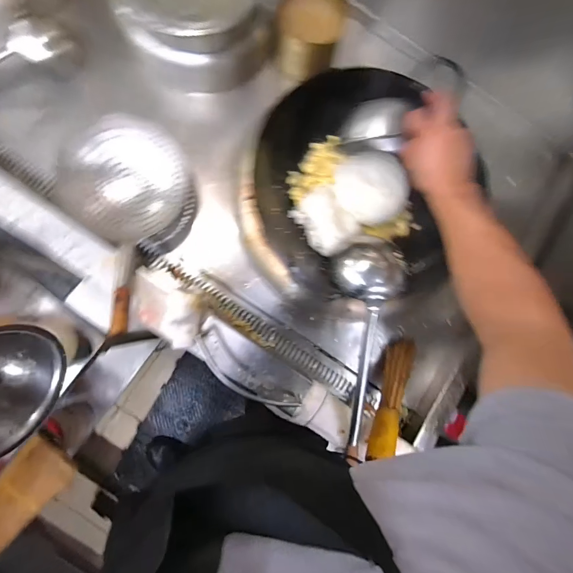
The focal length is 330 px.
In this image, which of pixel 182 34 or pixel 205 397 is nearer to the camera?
pixel 182 34

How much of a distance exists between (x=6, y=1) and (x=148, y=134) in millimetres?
499

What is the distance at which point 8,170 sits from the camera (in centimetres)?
72.3

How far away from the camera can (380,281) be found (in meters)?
0.572

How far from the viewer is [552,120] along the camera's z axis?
957mm

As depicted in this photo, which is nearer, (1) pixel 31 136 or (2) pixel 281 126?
(2) pixel 281 126

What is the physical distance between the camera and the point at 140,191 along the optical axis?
0.733m

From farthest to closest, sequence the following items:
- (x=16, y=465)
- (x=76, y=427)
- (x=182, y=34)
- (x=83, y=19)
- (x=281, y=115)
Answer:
1. (x=76, y=427)
2. (x=16, y=465)
3. (x=83, y=19)
4. (x=182, y=34)
5. (x=281, y=115)

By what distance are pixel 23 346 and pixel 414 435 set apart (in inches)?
29.98

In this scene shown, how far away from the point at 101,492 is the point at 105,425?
0.807 ft

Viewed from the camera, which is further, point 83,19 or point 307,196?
point 83,19

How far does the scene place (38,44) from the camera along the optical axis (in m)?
0.711

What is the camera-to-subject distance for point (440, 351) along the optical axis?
778mm

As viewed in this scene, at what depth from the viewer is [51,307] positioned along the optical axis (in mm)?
679

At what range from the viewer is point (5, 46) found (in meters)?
0.715

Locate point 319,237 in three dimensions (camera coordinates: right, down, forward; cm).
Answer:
(6.5, -9.6, 63.7)

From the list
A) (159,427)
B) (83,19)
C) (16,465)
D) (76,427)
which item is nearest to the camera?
(83,19)

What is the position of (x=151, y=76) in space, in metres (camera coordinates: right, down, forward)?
(-0.342, -0.532, 0.833)

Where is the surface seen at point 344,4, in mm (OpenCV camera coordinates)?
(136, -666, 778)

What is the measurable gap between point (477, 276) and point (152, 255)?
656mm

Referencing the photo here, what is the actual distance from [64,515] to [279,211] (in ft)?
4.644

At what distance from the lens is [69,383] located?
0.626 m

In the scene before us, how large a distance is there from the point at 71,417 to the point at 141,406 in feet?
1.012
